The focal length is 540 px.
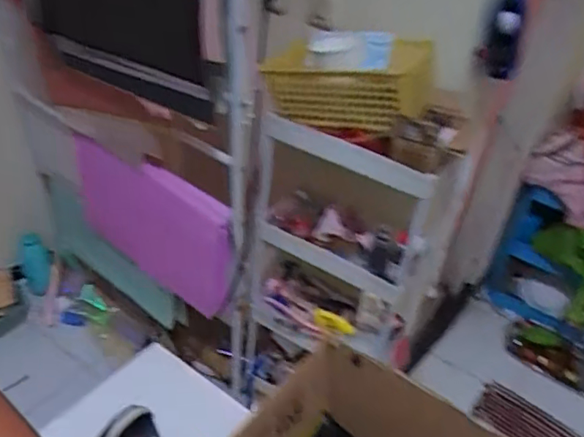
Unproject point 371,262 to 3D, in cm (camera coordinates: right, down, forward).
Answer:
(16.2, 9.0, 110.7)

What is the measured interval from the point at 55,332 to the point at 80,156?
0.70 m

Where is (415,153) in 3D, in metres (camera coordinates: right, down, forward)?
(0.207, -0.110, 0.914)

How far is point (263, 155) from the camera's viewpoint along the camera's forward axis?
1220mm

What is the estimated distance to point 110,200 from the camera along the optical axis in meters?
1.43

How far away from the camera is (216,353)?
1.69 m

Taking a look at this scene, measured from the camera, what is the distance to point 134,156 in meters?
1.27

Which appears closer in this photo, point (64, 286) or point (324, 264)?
point (324, 264)

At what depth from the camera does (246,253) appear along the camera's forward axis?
1.27m

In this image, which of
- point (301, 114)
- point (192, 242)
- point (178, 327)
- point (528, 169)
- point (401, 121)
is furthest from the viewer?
point (528, 169)

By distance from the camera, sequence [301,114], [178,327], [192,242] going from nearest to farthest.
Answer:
1. [301,114]
2. [192,242]
3. [178,327]

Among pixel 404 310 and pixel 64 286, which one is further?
pixel 64 286

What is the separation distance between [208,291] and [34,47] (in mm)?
715

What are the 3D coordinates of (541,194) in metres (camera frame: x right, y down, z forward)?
(0.843, -0.083, 1.840)

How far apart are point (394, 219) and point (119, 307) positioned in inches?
38.06

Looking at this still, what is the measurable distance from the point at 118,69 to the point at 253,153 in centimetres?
32.9

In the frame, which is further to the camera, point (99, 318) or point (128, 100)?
point (99, 318)

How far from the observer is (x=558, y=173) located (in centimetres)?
180.9

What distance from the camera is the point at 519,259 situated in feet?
6.71

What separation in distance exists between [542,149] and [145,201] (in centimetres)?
132.3

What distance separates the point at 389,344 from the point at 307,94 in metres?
0.62

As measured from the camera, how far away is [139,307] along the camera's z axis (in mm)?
1644

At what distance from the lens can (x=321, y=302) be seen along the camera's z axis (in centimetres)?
134.1
